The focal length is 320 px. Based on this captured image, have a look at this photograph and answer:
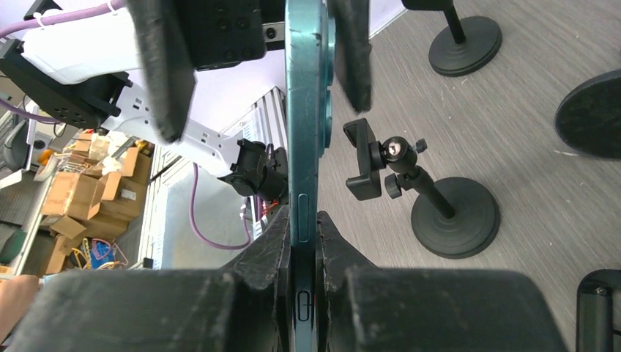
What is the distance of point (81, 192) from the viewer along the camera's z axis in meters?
2.77

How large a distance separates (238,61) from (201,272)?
163 millimetres

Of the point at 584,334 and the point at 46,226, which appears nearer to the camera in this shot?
the point at 584,334

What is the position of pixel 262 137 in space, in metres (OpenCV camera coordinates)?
(-0.122, -0.097, 0.782)

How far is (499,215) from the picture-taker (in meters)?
0.40

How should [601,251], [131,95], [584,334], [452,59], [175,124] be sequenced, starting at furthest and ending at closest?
[452,59]
[131,95]
[601,251]
[584,334]
[175,124]

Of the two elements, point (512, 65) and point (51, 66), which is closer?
point (51, 66)

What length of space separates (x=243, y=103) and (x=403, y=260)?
0.61 meters

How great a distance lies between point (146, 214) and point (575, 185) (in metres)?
1.06

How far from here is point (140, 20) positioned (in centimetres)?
10.6

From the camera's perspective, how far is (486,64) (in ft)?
1.61

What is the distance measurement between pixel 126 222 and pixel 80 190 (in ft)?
1.53

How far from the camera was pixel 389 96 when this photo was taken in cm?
58.7

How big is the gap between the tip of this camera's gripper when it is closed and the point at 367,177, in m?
0.14

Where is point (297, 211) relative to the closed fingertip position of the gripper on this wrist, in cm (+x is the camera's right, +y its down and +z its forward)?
(-0.1, -0.7, -6.2)

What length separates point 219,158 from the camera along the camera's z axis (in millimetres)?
522

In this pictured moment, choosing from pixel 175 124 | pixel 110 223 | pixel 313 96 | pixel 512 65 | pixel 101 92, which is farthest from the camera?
pixel 110 223

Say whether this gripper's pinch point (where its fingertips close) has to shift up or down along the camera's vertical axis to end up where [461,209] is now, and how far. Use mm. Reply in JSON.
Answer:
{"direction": "down", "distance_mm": 26}

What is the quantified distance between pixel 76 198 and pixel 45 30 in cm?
301.0

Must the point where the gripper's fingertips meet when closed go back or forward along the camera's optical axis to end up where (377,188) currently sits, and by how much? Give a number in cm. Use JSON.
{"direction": "forward", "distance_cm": 13.3}

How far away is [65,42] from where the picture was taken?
313 mm

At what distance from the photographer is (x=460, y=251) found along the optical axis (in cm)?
39.9

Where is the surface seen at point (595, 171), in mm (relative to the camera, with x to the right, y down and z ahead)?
(324, -7, 358)

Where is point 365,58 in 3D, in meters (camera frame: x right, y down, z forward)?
(0.018, -0.041, 0.109)

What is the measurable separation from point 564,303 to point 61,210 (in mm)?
3325

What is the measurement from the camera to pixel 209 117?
871 millimetres

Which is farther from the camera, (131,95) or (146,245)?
(146,245)
